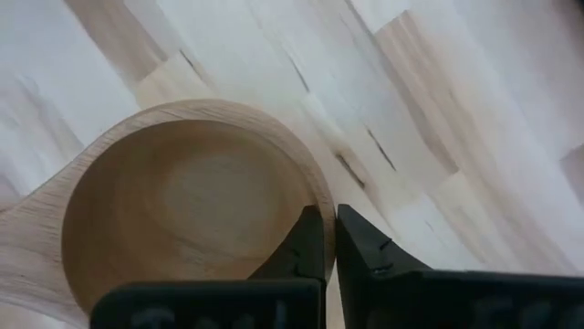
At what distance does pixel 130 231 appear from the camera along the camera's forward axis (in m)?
0.122

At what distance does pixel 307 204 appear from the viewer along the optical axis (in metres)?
0.115

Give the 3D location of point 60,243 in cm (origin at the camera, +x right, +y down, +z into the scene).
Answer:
(-7.6, 2.5, 9.6)

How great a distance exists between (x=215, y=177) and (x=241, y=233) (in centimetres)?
2.8

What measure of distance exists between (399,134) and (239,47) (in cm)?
10.6

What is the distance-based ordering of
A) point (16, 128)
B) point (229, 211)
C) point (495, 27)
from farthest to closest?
point (16, 128)
point (495, 27)
point (229, 211)

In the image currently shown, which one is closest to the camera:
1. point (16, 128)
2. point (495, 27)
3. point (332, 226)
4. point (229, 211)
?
point (332, 226)

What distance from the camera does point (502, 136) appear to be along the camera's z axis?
16.7cm

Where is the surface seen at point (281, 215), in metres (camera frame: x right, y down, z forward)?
(-0.005, 0.021, 0.129)

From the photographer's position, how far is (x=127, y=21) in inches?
6.83

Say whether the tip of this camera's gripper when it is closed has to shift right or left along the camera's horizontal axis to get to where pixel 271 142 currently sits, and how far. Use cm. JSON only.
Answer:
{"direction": "left", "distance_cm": 1.8}

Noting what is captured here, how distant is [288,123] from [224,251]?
3.17 inches

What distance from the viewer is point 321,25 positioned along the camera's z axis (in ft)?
0.548

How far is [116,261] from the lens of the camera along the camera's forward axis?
0.116 metres

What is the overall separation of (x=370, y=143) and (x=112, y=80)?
16.0 centimetres

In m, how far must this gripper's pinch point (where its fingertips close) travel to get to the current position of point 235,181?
0.042

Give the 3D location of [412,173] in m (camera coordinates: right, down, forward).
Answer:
(0.070, 0.004, 0.173)

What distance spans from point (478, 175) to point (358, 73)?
9.2 centimetres

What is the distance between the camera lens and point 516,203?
0.171 metres

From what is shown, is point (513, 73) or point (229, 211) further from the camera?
point (513, 73)

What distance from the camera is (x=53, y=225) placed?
95mm

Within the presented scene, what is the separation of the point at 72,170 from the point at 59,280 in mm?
38

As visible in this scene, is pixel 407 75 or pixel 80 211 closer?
pixel 80 211

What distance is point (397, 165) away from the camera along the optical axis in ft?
0.568

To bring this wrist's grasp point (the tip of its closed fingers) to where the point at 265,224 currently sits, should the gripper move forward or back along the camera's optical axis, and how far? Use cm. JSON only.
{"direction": "forward", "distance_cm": 2.3}

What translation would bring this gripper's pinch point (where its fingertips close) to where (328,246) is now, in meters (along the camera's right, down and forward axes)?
(0.001, 0.007, -0.013)

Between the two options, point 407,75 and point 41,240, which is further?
point 407,75
